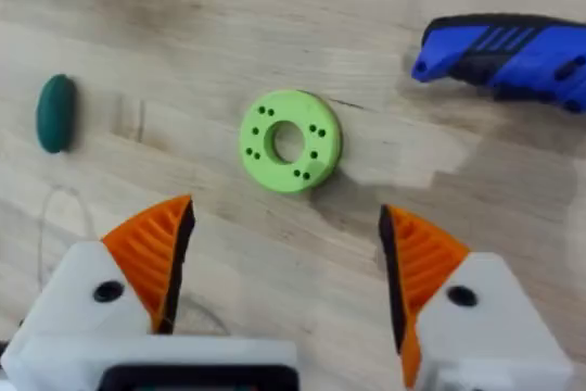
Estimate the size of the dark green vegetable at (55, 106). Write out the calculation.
True size ≈ 8.6 cm
Edges: (52, 152), (58, 75)
Size in the image = √((58 − 52)² + (152 − 75)²) = 77 px
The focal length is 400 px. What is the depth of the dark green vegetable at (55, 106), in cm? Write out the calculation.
Depth = focal length × true size ÷ size in the image = 400 × 8.6 ÷ 77 = 44.7 cm
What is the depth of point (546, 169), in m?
0.278
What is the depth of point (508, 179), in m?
0.288
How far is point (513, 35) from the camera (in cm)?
24.7
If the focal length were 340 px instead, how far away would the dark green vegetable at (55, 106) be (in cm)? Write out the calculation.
Depth = focal length × true size ÷ size in the image = 340 × 8.6 ÷ 77 = 38.0 cm
